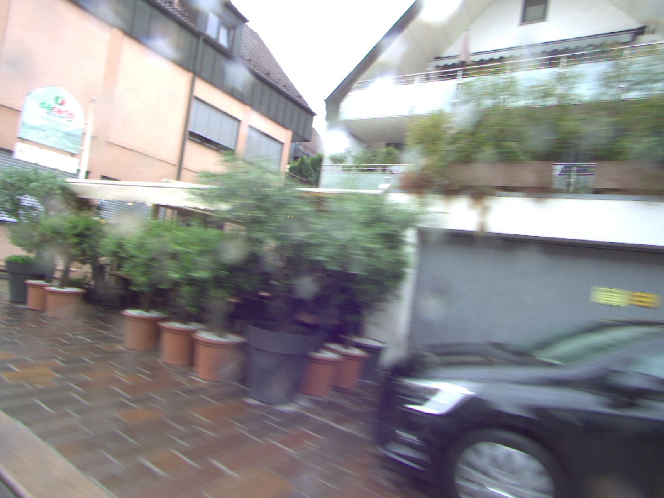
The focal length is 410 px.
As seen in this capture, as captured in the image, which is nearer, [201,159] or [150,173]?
[150,173]

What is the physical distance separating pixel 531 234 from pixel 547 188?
610mm

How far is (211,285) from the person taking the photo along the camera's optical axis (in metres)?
4.12

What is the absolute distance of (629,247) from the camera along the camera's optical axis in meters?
5.03

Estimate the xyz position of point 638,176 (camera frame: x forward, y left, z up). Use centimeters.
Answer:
(499, -366, 82)

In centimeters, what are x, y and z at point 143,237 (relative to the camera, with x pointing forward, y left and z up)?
(479, 222, 13)

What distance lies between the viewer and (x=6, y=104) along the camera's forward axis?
9.99 m

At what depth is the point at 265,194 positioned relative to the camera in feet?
12.6

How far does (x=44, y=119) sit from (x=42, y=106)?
239 mm

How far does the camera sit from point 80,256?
6697mm

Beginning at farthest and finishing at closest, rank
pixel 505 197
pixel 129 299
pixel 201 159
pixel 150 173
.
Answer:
1. pixel 201 159
2. pixel 150 173
3. pixel 129 299
4. pixel 505 197

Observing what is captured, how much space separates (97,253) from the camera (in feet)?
21.3

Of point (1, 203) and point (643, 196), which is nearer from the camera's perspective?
point (643, 196)

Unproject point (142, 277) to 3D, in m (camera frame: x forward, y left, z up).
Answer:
(4.89, 2.29, -0.33)

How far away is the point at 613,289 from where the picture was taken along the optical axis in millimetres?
5079

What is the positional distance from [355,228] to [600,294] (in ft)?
11.5

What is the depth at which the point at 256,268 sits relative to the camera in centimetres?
429

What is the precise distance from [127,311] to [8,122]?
6.01 metres

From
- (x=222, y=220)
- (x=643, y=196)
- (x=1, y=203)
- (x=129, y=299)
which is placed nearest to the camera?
(x=222, y=220)

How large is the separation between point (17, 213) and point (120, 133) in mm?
6319

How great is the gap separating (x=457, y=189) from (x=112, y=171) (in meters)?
10.7

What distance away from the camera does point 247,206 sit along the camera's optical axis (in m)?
3.71

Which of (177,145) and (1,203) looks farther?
(177,145)
